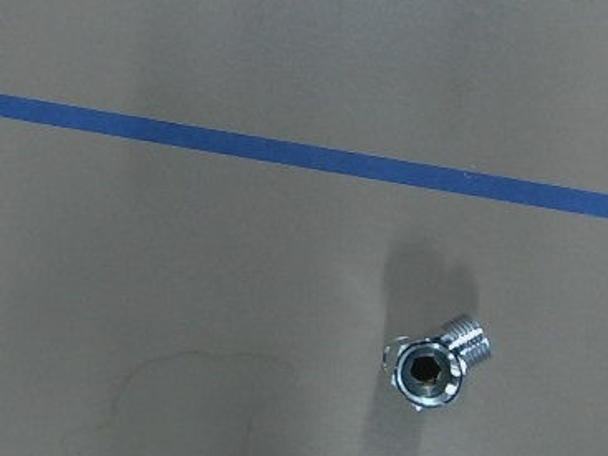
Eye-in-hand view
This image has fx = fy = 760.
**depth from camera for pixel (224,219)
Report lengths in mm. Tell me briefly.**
Pixel (224,219) is at a depth of 334 millimeters.

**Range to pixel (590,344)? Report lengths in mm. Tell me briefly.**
Pixel (590,344) has a depth from the camera of 333 millimeters.

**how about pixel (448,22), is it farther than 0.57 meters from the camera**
Nope

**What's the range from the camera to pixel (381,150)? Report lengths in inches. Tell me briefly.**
Pixel (381,150) is at a depth of 13.1 inches.

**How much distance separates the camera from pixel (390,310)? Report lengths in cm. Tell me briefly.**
Measured from the camera, pixel (390,310) is 33.4 centimeters away.

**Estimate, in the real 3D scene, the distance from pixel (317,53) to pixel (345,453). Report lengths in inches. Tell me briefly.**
Pixel (345,453) lies at a distance from pixel (317,53) of about 6.8 inches.

